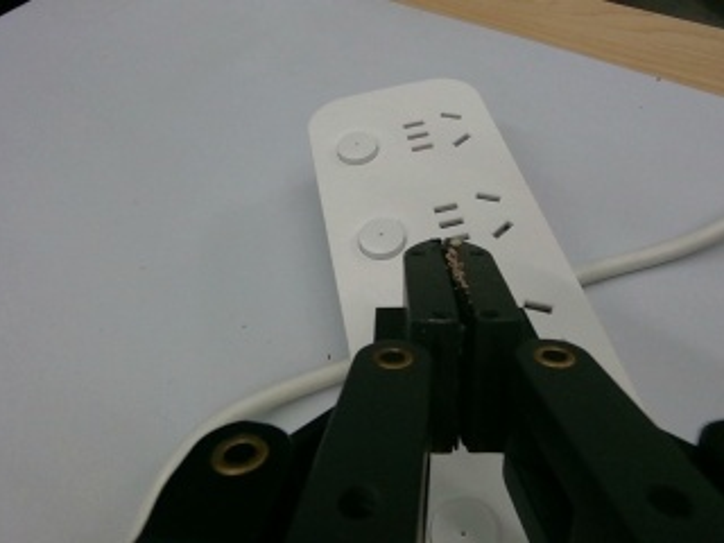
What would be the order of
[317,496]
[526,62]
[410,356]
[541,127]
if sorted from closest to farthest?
[317,496] < [410,356] < [541,127] < [526,62]

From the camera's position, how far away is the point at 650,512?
0.146 feet

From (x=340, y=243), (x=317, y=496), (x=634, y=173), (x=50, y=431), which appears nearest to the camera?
(x=317, y=496)

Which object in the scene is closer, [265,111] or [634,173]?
[634,173]

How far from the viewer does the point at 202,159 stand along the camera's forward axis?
25.8 cm

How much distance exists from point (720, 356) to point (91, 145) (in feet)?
1.020

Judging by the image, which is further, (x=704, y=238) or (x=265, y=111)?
(x=265, y=111)

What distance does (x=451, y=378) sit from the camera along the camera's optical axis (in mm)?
77

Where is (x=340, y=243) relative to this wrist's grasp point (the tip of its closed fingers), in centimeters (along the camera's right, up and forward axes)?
(-2.4, 1.5, 4.7)

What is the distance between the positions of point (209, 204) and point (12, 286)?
0.089m

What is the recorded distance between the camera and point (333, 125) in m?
0.190

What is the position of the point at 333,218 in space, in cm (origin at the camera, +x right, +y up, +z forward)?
(-0.9, 1.8, 16.5)

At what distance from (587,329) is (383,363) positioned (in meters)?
0.067

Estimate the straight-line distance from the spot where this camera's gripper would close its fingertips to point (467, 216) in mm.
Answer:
51

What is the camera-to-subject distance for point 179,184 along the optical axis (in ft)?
0.818

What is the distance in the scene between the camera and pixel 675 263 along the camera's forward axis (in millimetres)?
177

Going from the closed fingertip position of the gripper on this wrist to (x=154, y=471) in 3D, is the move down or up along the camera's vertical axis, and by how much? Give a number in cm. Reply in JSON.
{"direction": "down", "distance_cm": 5.9}

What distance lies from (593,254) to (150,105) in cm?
25.7

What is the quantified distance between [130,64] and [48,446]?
9.94 inches

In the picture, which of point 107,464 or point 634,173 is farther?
point 634,173

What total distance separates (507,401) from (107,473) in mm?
148

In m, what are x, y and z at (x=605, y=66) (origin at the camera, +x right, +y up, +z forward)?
(0.128, 0.108, 0.249)

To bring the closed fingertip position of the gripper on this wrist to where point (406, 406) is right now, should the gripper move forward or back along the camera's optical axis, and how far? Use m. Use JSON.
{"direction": "back", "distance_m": 0.050}

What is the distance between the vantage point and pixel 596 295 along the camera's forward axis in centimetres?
17.5

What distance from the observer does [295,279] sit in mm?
203

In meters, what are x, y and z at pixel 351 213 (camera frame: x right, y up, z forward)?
(-0.003, 0.019, 0.165)

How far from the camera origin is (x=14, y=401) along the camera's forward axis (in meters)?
0.189
